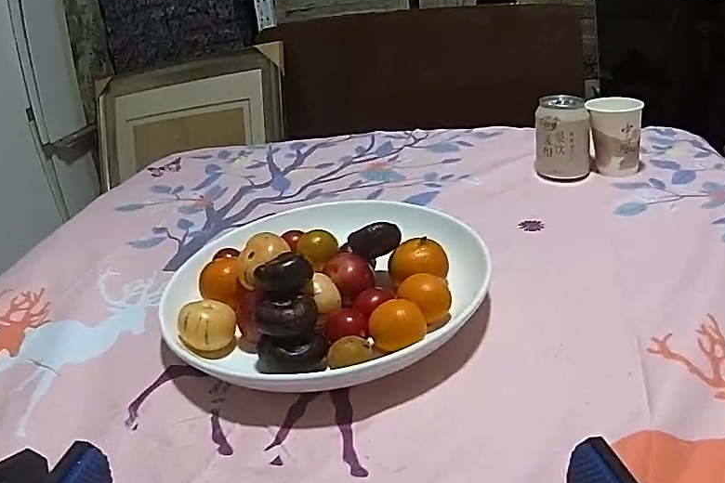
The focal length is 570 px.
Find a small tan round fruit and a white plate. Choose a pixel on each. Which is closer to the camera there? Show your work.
Small tan round fruit: pixel (205, 324), depth ≈ 38.8 cm
White plate: pixel (458, 236), depth ≈ 46.8 cm
Depths: 38.8 < 46.8
Closer: small tan round fruit
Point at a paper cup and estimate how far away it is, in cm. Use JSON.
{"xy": [613, 114], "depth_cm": 57.5}
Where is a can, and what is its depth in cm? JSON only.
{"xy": [561, 123], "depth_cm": 58.8}
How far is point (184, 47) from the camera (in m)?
1.682
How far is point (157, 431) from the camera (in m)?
0.355
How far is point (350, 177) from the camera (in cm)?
70.9
